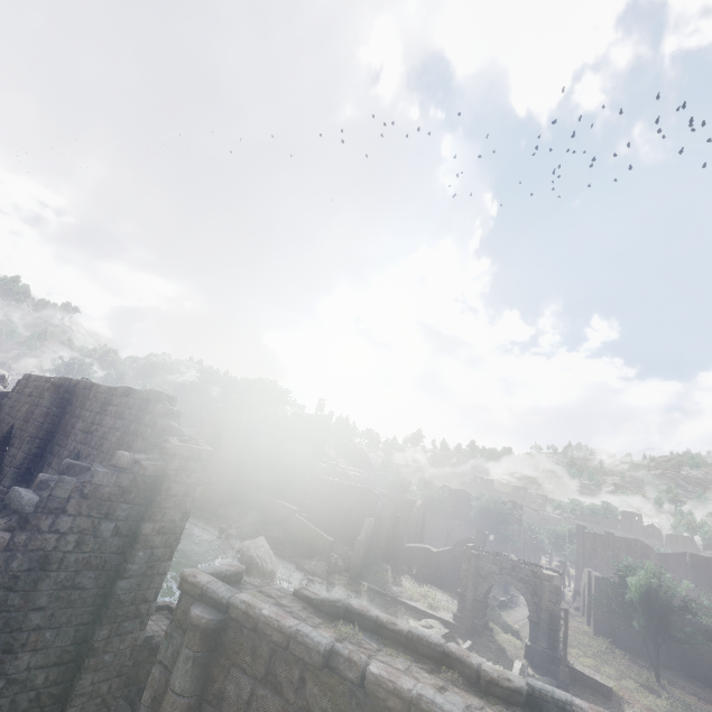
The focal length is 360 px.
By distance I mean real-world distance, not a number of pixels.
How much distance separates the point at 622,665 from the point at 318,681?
41.5m

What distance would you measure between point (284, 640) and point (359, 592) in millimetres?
32557

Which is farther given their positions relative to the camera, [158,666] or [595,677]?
[595,677]

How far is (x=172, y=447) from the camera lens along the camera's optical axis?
422 inches

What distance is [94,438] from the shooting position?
13.7 metres

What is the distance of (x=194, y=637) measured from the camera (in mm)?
6329

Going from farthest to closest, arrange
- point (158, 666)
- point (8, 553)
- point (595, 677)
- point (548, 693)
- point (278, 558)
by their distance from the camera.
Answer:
point (278, 558), point (595, 677), point (8, 553), point (158, 666), point (548, 693)

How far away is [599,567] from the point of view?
66.9 meters

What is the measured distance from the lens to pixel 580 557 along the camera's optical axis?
69543mm

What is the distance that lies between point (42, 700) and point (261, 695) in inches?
275

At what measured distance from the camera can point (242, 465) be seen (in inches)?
1939

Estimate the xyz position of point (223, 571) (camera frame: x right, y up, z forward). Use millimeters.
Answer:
(-2911, -4765, 7868)

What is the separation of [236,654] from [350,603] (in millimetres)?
2549

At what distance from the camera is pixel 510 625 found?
31604 mm

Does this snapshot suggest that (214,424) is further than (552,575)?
Yes

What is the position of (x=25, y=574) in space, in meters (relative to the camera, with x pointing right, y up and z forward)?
(-7.54, -5.01, 8.14)

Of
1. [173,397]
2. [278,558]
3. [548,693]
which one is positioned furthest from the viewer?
[278,558]

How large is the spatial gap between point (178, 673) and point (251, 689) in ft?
4.53

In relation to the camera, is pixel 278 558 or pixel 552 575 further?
pixel 278 558

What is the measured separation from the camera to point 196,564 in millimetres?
32982

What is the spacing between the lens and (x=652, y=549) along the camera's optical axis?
62.2 m

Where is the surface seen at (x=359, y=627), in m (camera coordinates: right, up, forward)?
(0.07, -5.75, 7.54)

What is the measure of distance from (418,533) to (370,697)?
52.5 m
